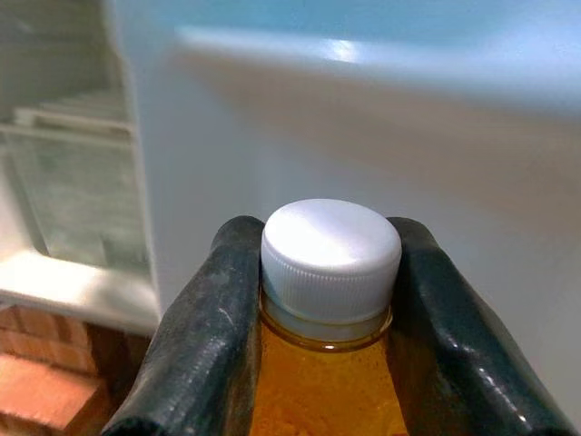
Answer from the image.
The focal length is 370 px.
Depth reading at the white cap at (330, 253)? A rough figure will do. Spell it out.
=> Three inches
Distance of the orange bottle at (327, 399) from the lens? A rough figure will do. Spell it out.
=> Three inches
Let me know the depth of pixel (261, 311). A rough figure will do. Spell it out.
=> Three inches
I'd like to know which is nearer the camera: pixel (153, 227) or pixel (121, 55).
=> Pixel (121, 55)
